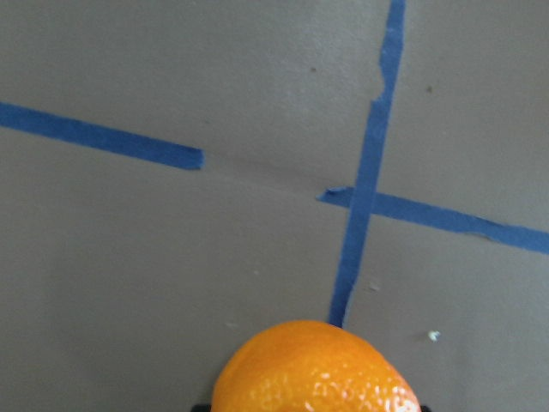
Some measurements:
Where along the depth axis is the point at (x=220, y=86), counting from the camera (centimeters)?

~17.3 centimeters

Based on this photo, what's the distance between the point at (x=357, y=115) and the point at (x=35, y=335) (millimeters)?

~164 millimeters

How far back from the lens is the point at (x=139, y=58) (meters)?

~0.169 meters

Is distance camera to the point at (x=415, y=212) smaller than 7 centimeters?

no

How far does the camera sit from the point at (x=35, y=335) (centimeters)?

~15.9 centimeters

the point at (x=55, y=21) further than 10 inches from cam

no

